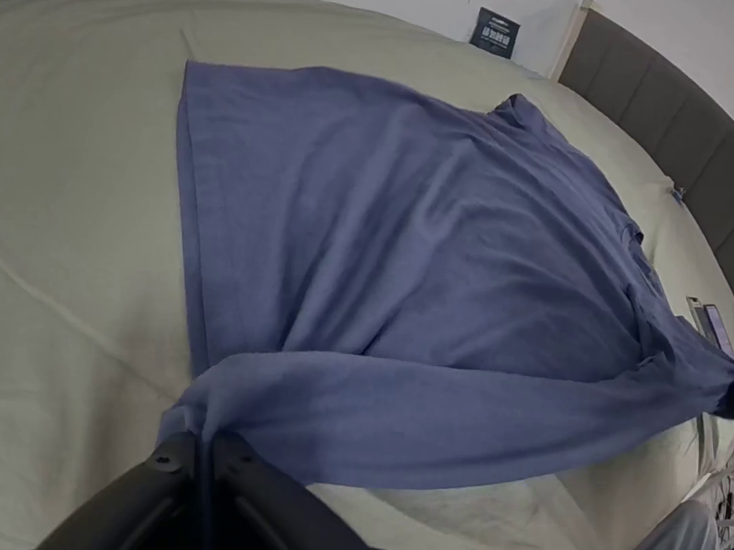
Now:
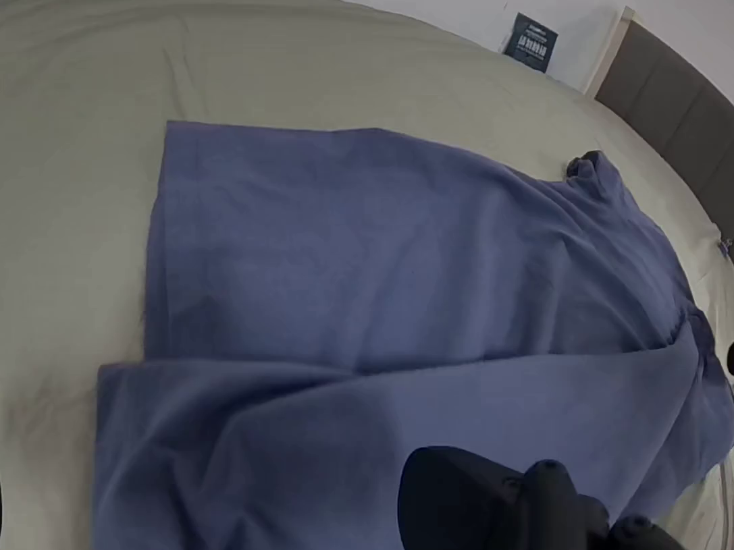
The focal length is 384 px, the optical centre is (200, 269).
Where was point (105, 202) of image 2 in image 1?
[150, 102]
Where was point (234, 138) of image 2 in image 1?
[231, 73]
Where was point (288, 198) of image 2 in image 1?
[265, 103]
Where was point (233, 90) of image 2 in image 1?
[230, 53]
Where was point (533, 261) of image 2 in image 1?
[443, 147]
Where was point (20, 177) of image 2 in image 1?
[91, 92]
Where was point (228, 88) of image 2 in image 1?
[226, 52]
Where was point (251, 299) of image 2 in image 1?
[242, 142]
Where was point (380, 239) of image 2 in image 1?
[324, 124]
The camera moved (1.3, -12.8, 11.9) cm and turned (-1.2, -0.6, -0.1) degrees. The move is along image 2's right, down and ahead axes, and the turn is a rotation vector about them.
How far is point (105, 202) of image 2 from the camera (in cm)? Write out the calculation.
In image 1: (150, 102)
Lens distortion: too large to triangulate
Depth by eye ≈ 22.4 cm
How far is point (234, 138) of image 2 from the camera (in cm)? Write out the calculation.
In image 1: (231, 73)
Lens distortion: too large to triangulate
Depth by eye ≈ 25.0 cm
